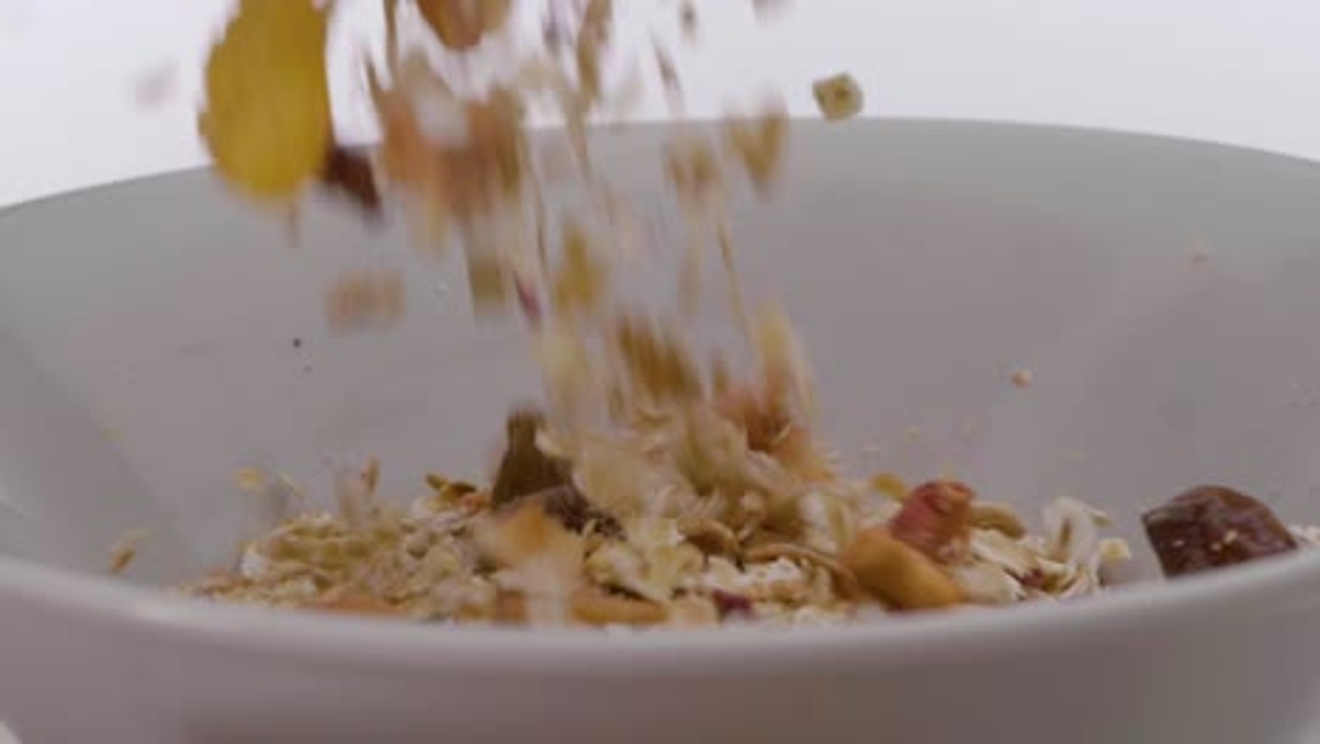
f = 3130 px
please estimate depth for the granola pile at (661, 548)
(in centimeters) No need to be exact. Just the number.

33

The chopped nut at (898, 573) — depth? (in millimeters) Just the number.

316

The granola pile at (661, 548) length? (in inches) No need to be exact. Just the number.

4

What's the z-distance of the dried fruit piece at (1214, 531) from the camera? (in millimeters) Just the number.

341

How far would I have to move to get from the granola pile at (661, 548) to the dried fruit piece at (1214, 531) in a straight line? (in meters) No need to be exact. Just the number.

0.06

